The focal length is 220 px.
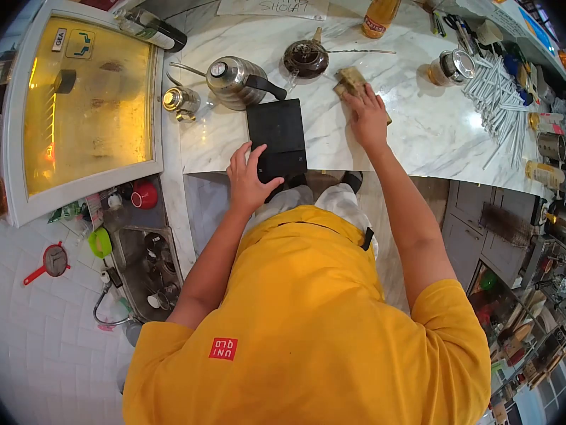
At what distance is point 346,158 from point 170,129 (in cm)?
50.2

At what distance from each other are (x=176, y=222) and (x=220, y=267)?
0.998ft

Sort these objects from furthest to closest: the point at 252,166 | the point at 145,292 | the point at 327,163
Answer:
1. the point at 145,292
2. the point at 327,163
3. the point at 252,166

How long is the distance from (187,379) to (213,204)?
2.331 ft

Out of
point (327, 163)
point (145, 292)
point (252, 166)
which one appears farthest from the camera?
point (145, 292)

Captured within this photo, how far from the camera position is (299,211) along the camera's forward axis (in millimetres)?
521

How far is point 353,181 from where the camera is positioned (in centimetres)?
131.4

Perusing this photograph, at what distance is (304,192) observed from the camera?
119.1 centimetres

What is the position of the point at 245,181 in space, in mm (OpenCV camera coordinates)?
(-82, -67, 467)

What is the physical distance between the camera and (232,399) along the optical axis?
5.16 inches

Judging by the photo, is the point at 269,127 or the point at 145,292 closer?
the point at 269,127

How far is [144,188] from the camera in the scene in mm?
566

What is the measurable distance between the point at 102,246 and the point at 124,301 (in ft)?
1.24

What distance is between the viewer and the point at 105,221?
62.7cm

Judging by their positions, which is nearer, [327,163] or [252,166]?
[252,166]

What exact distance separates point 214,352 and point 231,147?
1.588 feet

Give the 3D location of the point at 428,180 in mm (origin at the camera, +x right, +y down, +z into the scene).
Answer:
(994, -229, 1236)

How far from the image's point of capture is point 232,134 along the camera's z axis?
53.1cm

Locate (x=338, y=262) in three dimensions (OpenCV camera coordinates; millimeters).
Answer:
(85, 75, 318)

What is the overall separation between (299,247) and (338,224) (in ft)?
0.63

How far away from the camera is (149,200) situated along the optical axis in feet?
1.95

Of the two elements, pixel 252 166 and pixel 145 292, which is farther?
pixel 145 292

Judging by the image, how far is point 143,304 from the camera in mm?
905
